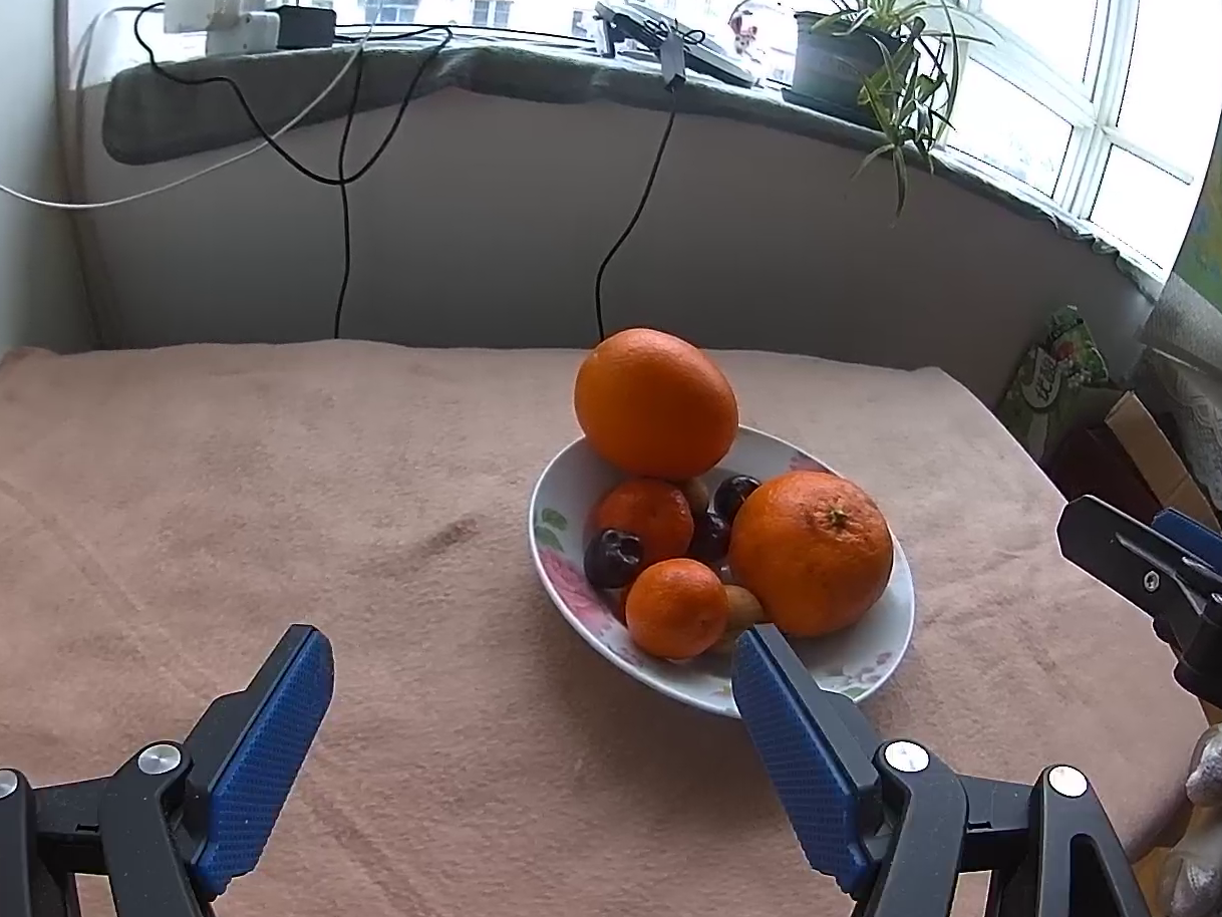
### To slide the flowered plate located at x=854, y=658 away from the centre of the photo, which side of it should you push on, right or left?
left

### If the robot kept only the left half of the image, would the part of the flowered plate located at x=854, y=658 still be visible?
no

